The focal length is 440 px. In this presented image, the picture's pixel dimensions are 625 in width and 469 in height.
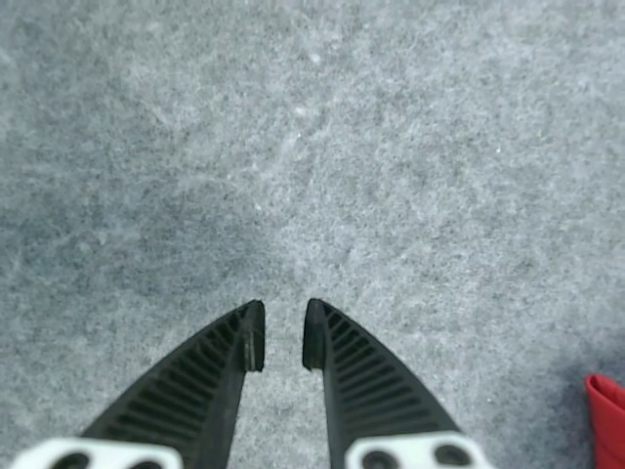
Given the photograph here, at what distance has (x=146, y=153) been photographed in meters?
0.152

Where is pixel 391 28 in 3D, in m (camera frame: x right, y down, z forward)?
(0.028, -0.066, 0.147)

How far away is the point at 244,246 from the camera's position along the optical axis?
151 mm

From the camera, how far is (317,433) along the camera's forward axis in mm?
156

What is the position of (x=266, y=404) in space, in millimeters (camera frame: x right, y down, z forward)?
(-14, 61, 155)

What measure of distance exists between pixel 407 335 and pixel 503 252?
4.2cm

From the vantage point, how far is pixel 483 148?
0.147 meters

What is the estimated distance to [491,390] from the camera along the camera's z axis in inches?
6.10

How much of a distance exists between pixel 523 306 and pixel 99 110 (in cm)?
16.0

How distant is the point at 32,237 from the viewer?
0.156 metres

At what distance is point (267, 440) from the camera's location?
0.512 feet

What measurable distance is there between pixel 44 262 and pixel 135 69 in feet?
0.242

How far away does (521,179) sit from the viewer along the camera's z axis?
14.7 cm

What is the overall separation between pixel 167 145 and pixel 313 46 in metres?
0.059

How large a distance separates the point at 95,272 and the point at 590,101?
0.581 ft

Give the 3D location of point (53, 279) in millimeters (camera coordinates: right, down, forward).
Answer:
(-88, 17, 156)

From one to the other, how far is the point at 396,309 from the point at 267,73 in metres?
0.090

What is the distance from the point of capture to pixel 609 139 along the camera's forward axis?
14.8 centimetres
